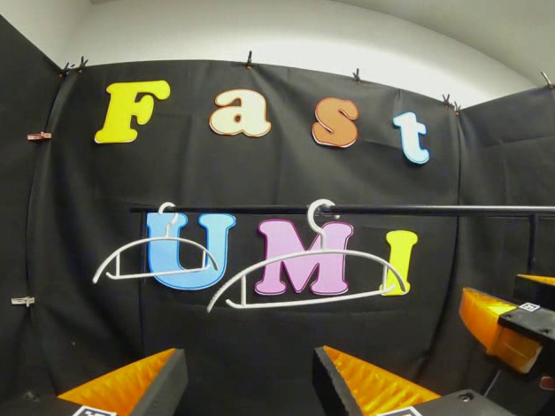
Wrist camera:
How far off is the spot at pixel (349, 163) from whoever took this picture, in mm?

around 1109 millimetres

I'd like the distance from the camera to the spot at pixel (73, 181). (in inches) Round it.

around 35 inches

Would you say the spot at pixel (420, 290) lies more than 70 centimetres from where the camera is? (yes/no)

yes

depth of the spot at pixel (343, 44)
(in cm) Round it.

around 121 centimetres

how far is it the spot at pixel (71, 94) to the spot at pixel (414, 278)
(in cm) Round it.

around 176 centimetres

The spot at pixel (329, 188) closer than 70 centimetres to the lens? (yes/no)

no

